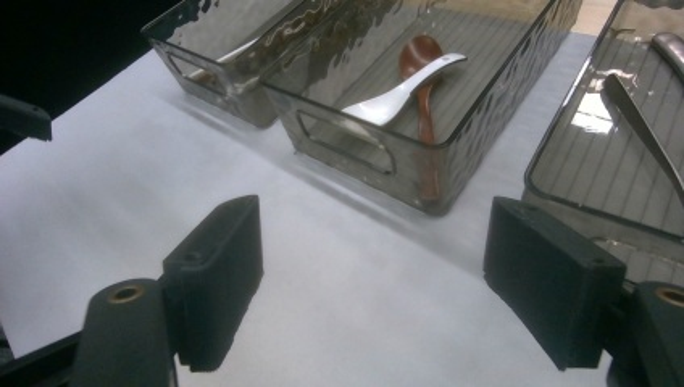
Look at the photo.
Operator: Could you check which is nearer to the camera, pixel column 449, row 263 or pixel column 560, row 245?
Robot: pixel column 560, row 245
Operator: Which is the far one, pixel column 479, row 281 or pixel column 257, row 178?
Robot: pixel column 257, row 178
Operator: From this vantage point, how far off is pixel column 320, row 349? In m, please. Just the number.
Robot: 0.215
